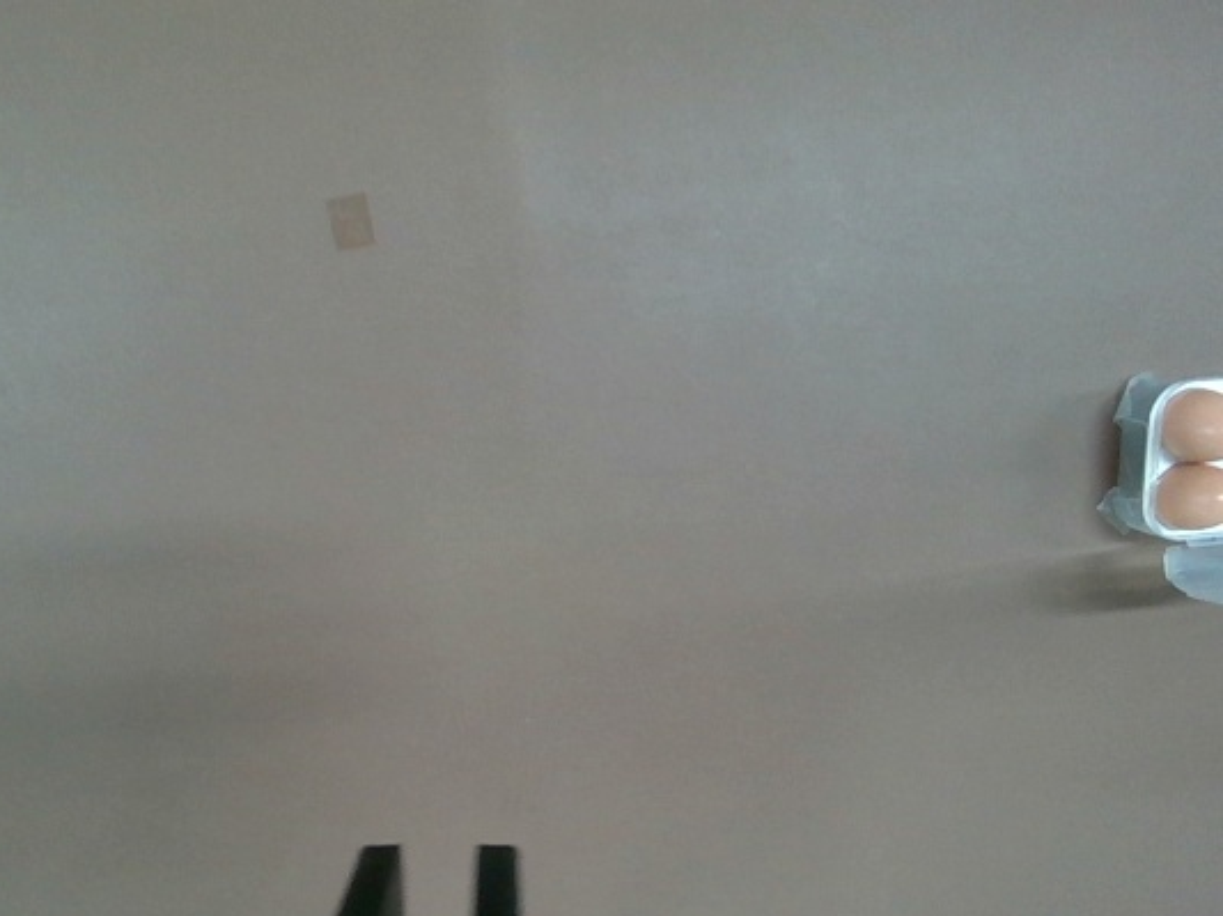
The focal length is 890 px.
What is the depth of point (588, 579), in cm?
57.7
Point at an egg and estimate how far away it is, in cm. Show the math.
Position in the image: (1189, 492)
Endpoints: (1188, 464), (1188, 529)
Apparent size = 529 - 464 = 65 px
Actual size ≈ 3.9 cm
Distance from the camera = focal length · actual size / apparent size = 890 · 3.9 / 65 = 53.4 cm
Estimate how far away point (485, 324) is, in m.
0.54
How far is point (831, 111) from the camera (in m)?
0.52
